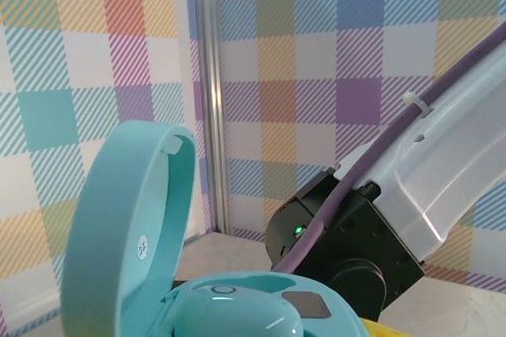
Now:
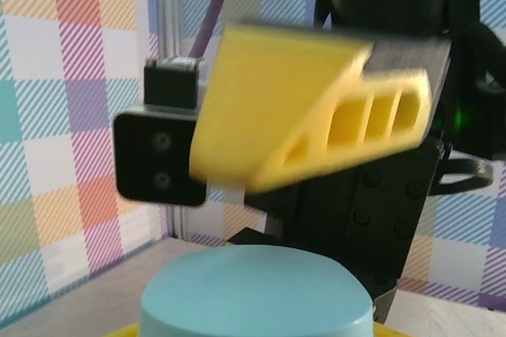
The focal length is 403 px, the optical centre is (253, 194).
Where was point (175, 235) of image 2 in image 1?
[218, 230]
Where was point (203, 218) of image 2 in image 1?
[245, 213]
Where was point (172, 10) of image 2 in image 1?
[210, 16]
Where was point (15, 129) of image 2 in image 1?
[73, 132]
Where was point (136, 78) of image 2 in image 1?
[178, 82]
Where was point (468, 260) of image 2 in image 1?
out of view
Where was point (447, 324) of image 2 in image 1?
[485, 312]
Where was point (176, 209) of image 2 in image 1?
[219, 205]
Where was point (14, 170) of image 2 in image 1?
[73, 169]
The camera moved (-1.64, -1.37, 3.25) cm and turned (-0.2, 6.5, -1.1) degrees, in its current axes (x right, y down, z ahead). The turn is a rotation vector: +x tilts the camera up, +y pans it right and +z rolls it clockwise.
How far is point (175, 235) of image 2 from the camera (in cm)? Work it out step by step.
Same point in image 1: (218, 230)
Lens distortion: small
Without the rotation = (218, 230) rotated by (0.2, -6.5, 1.1) degrees = (171, 228)
Parallax in y = 228 - 235 = -7 px, too small to triangulate
Depth ≈ 96.1 cm
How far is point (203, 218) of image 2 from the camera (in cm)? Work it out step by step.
Same point in image 1: (245, 213)
Lens distortion: small
Without the rotation = (245, 213) rotated by (0.2, -6.5, 1.1) degrees = (199, 211)
Parallax in y = 211 - 218 = -7 px, too small to triangulate
Depth ≈ 94.1 cm
